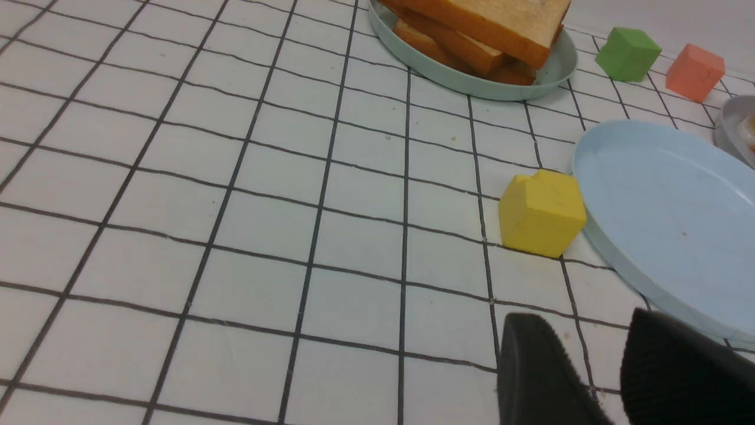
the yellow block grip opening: 5.5 cm
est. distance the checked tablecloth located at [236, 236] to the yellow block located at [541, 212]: 16.6 cm
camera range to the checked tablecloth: 27.1 cm
